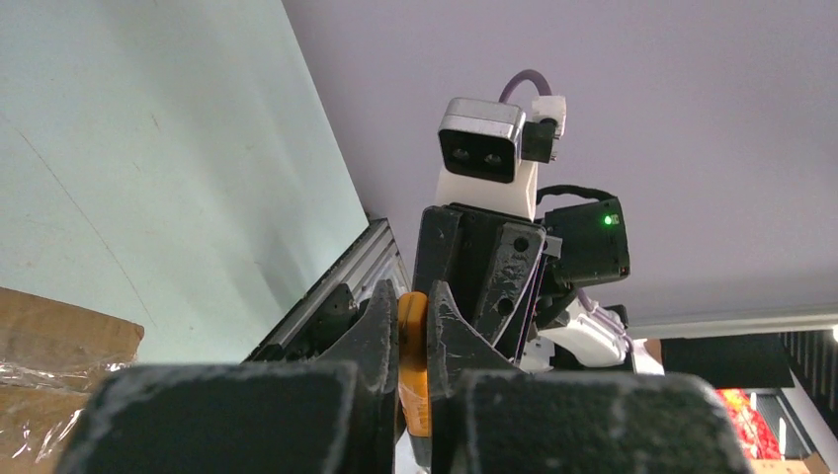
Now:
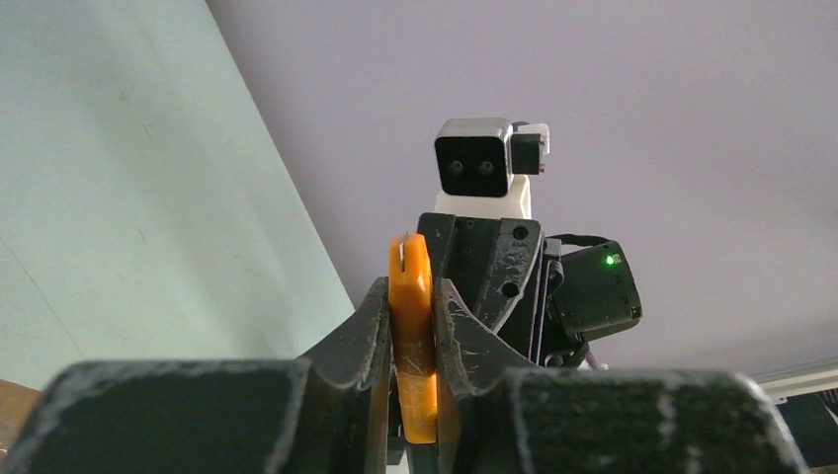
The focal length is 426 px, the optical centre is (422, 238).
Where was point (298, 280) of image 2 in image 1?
[311, 175]
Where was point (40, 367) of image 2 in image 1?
[69, 259]
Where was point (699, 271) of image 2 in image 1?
[712, 213]
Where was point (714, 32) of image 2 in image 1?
out of view
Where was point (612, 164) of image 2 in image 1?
[656, 91]
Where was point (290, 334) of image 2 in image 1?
[303, 231]
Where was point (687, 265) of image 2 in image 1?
[703, 206]
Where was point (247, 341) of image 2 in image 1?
[262, 232]
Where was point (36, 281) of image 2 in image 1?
[52, 169]
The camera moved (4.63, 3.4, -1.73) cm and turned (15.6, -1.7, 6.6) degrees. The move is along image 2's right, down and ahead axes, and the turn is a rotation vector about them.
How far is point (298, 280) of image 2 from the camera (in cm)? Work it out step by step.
In image 1: (311, 175)
Lens distortion: small
Without the rotation = (311, 175) rotated by (-15.6, 1.7, -6.6) degrees = (325, 304)
Disparity in x = 325 - 298 = 27 px
Pixels from centre = 325 - 422 = -97 px
Depth = (focal length * move right - pixels from centre * move ahead) / disparity = (426 * 4.63 - (-97) * (-1.73)) / 27 = (1972.38 - 167.81) / 27 = 1804.57 / 27 = 66.8 cm
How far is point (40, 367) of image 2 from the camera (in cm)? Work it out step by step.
In image 1: (69, 259)
Lens distortion: small
Without the rotation = (69, 259) rotated by (-15.6, 1.7, -6.6) degrees = (79, 420)
Disparity in y = 420 - 367 = 53 px
Pixels from centre = 420 - 238 = 182 px
Depth = (focal length * move down - pixels from centre * move ahead) / disparity = (426 * 3.4 - 182 * (-1.73)) / 53 = (1448.4 - (-314.86)) / 53 = 1763.26 / 53 = 33.3 cm
